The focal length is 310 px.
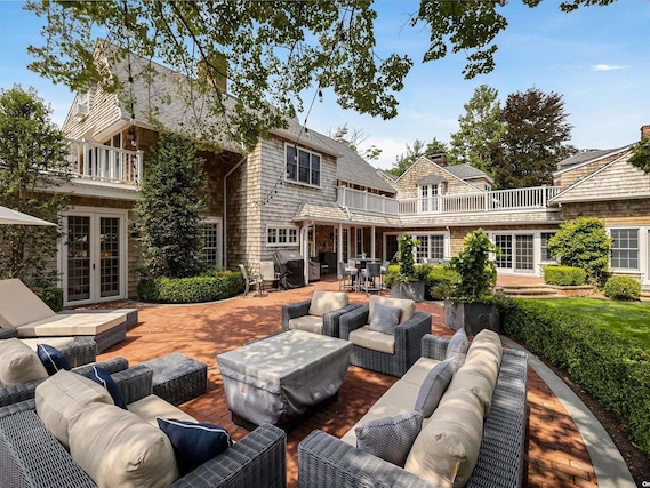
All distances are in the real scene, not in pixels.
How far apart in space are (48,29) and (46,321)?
452 cm

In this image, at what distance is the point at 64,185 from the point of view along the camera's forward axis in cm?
772

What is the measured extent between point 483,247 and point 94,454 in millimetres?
6639

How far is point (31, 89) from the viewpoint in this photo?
7.03 meters

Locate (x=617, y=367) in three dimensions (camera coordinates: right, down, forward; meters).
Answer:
(3.09, 1.31, 3.39)

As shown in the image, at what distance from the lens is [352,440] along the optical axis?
2229 millimetres

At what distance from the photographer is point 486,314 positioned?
248 inches

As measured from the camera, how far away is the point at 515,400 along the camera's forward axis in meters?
2.33

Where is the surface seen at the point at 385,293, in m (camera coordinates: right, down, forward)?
(2.16, 1.77, 11.31)

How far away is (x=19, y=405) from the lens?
2.10 meters

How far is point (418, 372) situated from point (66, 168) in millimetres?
9300

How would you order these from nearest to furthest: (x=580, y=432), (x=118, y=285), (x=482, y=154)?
(x=580, y=432) → (x=118, y=285) → (x=482, y=154)

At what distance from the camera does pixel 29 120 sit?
6762mm

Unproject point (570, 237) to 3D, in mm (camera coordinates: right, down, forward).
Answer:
(9711, -264, 12677)

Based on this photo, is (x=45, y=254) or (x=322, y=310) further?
(x=45, y=254)

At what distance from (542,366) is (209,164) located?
39.3 feet

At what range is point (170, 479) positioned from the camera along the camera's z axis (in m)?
1.50

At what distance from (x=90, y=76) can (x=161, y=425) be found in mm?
5011

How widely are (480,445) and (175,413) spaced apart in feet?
7.63

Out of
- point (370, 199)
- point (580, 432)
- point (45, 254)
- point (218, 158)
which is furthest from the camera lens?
point (370, 199)

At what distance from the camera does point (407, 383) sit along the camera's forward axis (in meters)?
3.18

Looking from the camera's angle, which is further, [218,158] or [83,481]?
[218,158]
